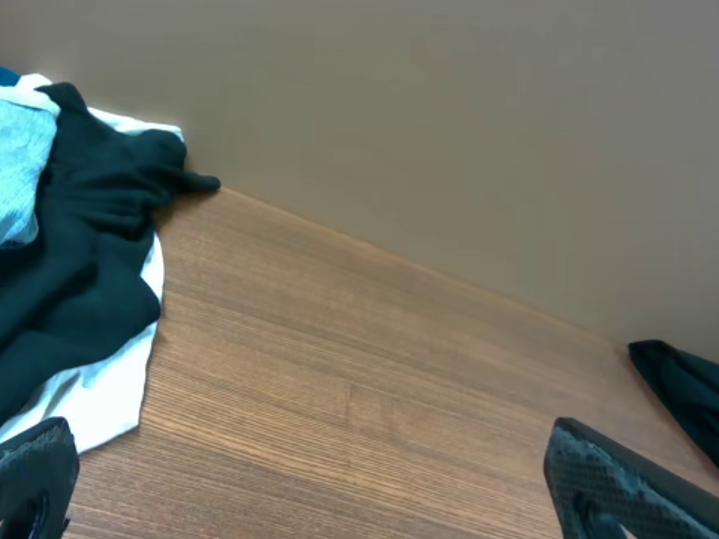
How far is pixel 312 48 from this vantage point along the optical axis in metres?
0.52

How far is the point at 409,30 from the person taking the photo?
511mm

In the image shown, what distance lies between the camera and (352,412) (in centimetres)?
36.5

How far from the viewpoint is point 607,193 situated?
60.9 cm

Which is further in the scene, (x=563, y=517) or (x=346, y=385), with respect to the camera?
(x=346, y=385)

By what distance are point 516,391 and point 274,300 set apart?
25.5 cm

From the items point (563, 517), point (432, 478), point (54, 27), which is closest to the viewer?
point (563, 517)

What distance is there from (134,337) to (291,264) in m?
0.22

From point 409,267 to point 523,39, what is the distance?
0.28 meters

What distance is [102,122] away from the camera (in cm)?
54.0

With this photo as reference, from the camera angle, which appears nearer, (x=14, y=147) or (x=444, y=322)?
(x=14, y=147)

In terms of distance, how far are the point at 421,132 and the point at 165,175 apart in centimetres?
29.0

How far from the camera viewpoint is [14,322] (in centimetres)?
23.8

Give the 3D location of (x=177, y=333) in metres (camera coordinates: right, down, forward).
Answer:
(-0.136, 0.047, 0.351)

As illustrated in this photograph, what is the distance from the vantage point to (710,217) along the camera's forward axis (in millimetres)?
625

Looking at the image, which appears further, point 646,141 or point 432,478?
point 646,141

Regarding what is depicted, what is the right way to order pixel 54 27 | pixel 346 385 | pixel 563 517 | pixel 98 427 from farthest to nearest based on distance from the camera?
1. pixel 54 27
2. pixel 346 385
3. pixel 98 427
4. pixel 563 517

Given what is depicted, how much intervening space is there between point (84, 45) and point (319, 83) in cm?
26.7

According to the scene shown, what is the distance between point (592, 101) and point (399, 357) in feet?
1.16

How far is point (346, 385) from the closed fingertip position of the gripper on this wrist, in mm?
297

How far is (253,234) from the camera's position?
1.734ft

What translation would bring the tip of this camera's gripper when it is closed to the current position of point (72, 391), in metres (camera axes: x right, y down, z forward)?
(-0.151, 0.034, 0.162)

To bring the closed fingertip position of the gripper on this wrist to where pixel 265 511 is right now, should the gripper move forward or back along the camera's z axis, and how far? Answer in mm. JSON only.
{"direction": "forward", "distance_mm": 171}

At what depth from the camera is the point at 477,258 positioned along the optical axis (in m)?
0.66

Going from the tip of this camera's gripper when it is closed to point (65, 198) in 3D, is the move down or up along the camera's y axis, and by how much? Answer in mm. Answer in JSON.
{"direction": "up", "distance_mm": 87}

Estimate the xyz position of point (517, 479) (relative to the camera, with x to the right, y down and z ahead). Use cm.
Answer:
(12.1, 16.2, 38.4)

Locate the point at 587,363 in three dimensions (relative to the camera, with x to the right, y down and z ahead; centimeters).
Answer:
(28.1, 11.6, 62.7)
